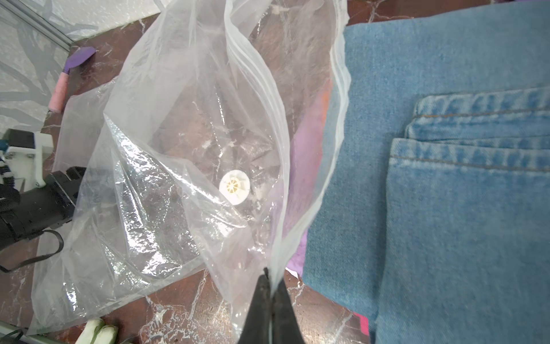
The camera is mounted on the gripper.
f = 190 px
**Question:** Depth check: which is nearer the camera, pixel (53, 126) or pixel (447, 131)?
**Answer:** Pixel (447, 131), it seems.

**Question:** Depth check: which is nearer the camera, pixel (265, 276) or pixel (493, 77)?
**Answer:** Pixel (265, 276), it seems.

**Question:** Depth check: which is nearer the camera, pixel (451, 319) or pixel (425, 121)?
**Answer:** Pixel (451, 319), it seems.

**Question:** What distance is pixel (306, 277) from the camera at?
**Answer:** Estimated at 15.2 cm.

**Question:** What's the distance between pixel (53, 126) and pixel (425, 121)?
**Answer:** I get 79.3 cm.

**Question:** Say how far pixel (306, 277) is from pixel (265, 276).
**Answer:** 9.2 cm

